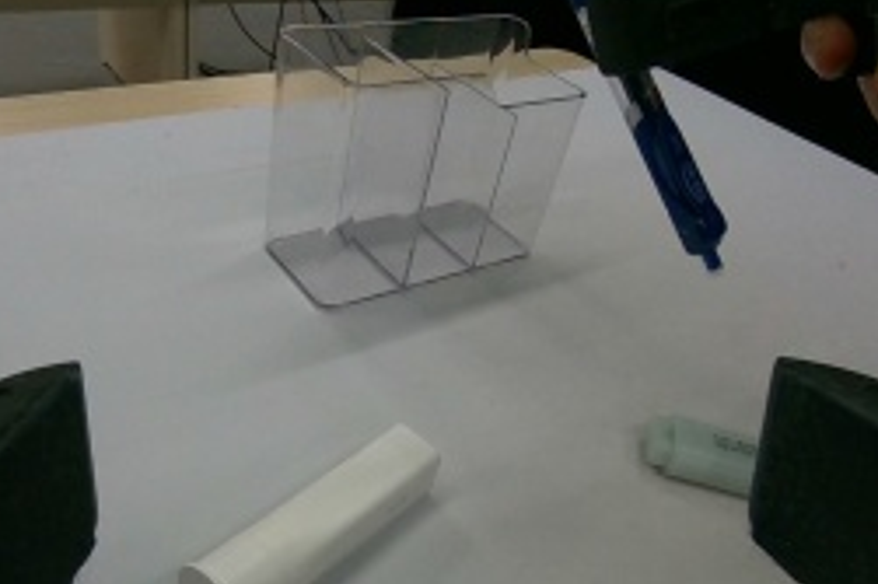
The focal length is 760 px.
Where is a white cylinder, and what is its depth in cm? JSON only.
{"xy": [313, 536], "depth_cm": 21.5}
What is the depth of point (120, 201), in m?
0.375
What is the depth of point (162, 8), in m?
1.716
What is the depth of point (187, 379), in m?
0.285
